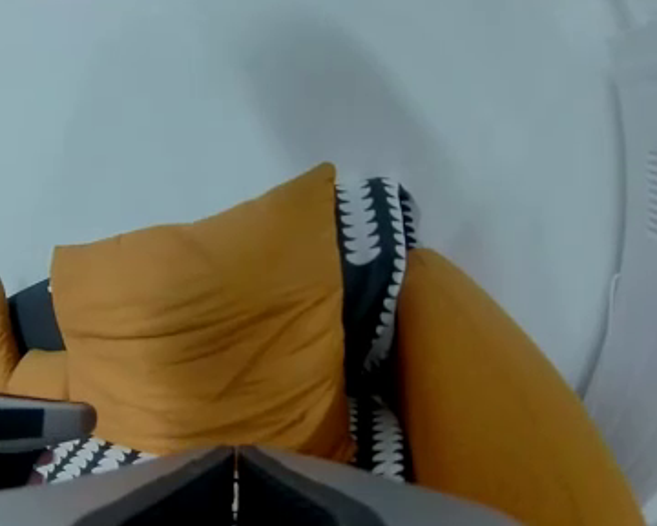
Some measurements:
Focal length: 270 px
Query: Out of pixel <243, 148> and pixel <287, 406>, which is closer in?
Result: pixel <287, 406>
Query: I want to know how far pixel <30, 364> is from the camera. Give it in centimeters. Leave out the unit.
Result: 38.1
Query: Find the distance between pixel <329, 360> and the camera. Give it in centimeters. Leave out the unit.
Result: 29.9
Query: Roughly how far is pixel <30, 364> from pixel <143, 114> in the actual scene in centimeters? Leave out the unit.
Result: 66.0
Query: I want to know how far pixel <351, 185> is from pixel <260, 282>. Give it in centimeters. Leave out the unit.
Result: 22.4
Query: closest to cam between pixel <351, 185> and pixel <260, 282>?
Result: pixel <260, 282>
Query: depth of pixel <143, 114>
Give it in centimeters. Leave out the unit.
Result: 40.9
